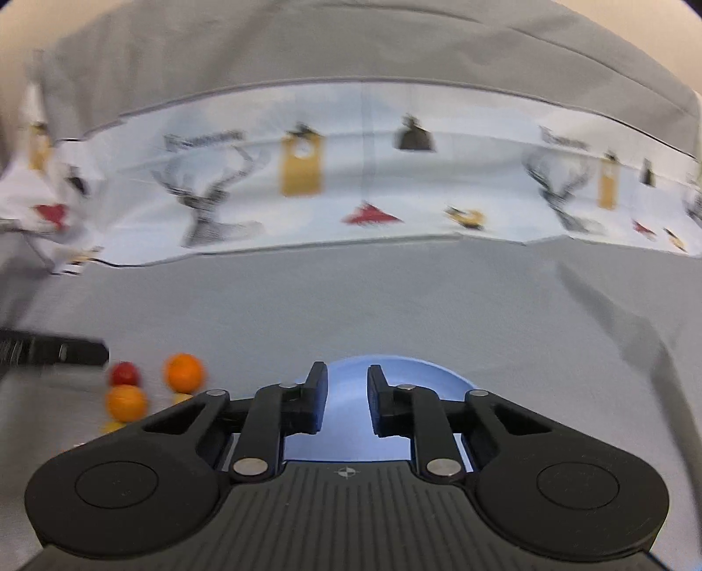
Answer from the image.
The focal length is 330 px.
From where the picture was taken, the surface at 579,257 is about 39.6 cm away.
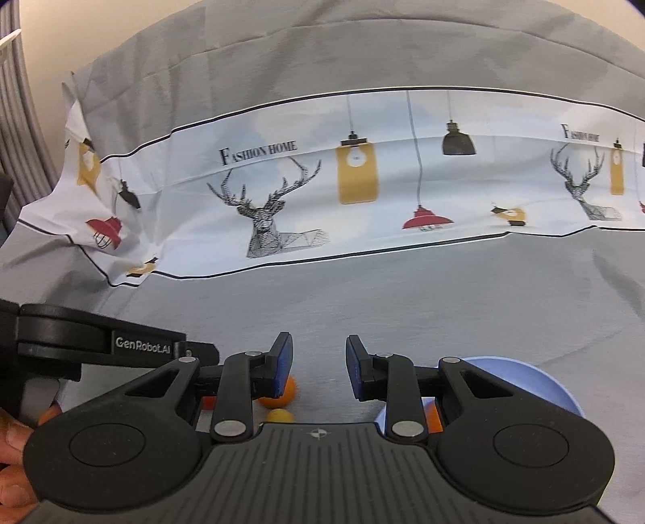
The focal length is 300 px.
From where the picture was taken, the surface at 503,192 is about 44.4 cm away.
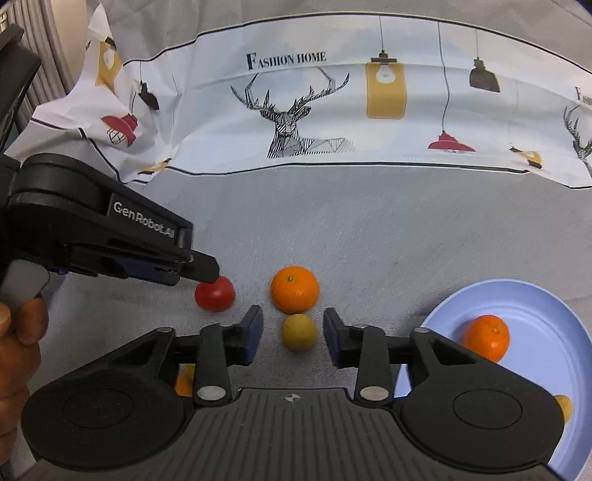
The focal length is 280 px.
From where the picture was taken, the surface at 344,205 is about 29.3 cm away.
